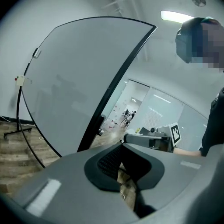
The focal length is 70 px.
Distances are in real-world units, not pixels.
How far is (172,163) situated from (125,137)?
14.2 centimetres

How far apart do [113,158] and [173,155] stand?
76 mm

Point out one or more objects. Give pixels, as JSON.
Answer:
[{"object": "glass partition", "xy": [164, 109]}, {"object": "wood-plank floor", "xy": [3, 152]}]

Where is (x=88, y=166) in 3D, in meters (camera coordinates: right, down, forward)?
(-0.023, 0.049, 0.050)

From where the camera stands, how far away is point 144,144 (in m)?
0.152

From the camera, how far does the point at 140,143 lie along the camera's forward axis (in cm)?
15.6

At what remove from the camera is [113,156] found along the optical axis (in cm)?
8.4

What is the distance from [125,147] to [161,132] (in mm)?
169

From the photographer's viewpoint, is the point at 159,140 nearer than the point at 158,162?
No

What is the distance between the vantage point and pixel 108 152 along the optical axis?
7.7 cm

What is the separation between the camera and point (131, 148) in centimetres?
8.4

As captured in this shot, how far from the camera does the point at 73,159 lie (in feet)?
0.186

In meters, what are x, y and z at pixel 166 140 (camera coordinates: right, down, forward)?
(0.159, 0.087, 0.146)

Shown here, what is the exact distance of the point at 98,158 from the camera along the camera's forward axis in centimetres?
6.3

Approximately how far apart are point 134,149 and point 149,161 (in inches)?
1.30

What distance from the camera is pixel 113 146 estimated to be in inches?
3.74
